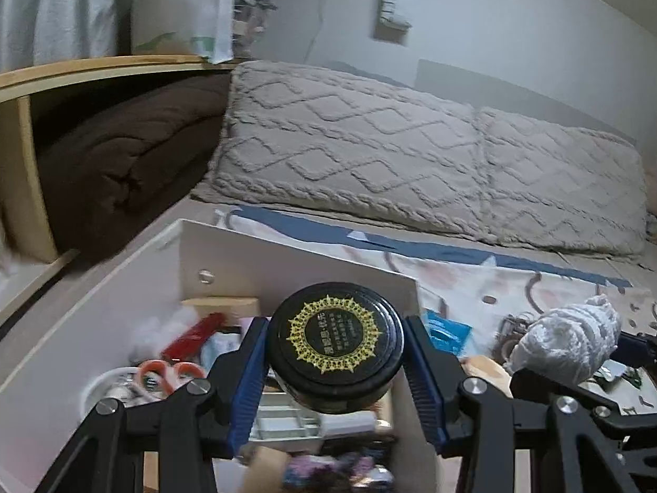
<question>Would a person carrying the round black tin at pixel 335,344 over to the white storage box at pixel 74,318 have to move it toward the right or the left side of the photo?</question>
<answer>left</answer>
<question>With respect to the camera, is the white storage box at pixel 74,318 moved farther or closer when it's brought to the round black tin at pixel 335,344?</question>
<answer>closer</answer>
<question>Does the round black tin at pixel 335,344 have a width above 3 cm?</question>
<answer>yes</answer>
